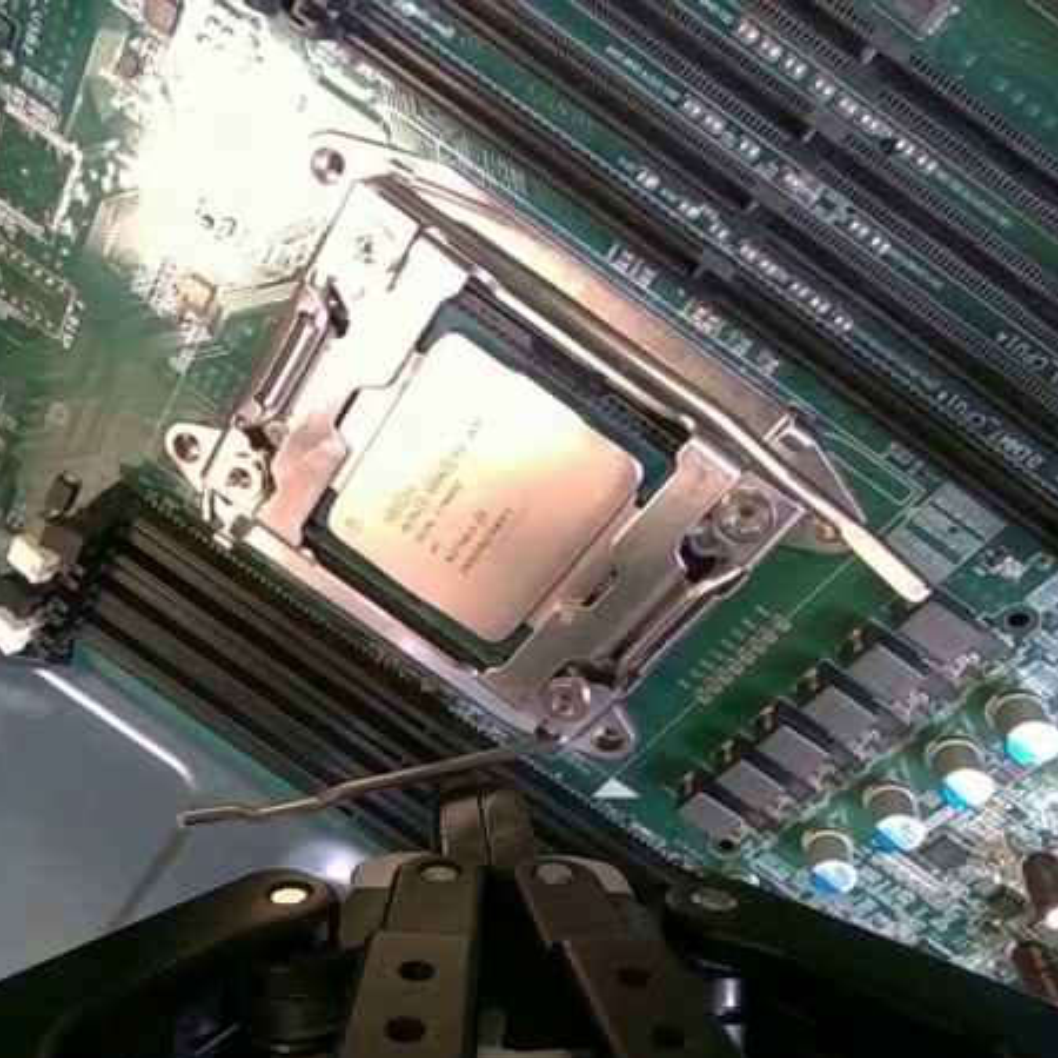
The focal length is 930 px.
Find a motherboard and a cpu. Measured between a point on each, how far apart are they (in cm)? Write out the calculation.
Motherboard: pixel (5, 210), depth ≈ 15.9 cm
Cpu: pixel (461, 494), depth ≈ 15.0 cm
Gap in the image plane ≈ 9.3 cm
Depth gap = 15.9 - 15.0 = 0.9 cm
Straight-line distance = sqrt(gap in the image plane^2 + depth gap^2) = sqrt(9.3^2 + 0.9^2) = 9.3 cm
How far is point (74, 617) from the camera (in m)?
0.19
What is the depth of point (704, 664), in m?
0.16
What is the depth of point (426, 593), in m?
0.16
